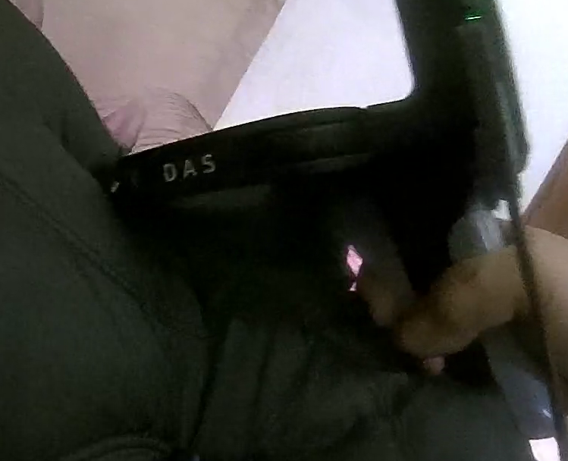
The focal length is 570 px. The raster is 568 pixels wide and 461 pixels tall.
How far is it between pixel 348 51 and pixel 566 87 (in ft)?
1.46

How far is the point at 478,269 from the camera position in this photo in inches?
6.73

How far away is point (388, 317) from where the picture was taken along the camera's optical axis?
0.19m

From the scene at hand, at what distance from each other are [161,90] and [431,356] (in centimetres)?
39.7

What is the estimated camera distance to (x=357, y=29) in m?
0.59

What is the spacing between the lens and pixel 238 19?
50.5 centimetres

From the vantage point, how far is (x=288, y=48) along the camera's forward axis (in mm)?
563

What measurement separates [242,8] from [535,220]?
67.9 cm

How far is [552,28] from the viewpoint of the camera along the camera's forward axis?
0.74 metres

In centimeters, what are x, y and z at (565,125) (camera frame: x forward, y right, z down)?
(86.1, 47.7, -19.4)

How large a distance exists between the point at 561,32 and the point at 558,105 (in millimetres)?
127

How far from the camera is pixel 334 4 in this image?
56.3 centimetres

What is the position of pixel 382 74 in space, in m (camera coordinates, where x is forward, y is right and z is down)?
(0.638, 0.117, -0.185)

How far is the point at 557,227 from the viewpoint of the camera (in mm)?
992

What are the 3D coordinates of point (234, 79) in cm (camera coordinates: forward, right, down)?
(54.5, -4.6, -15.1)

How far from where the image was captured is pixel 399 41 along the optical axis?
624 millimetres
